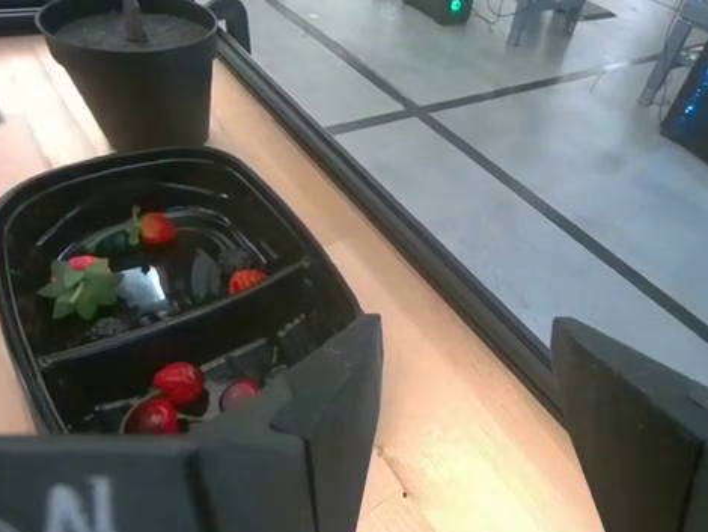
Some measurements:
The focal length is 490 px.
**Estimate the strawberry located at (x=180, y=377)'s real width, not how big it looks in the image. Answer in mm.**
24mm, roughly.

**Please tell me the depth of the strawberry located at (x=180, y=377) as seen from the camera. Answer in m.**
The camera is 0.253m from the strawberry located at (x=180, y=377).

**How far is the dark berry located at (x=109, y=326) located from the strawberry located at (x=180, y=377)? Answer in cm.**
I'd say 5.7cm.

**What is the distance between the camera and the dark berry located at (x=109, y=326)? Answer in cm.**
27.0cm, roughly.

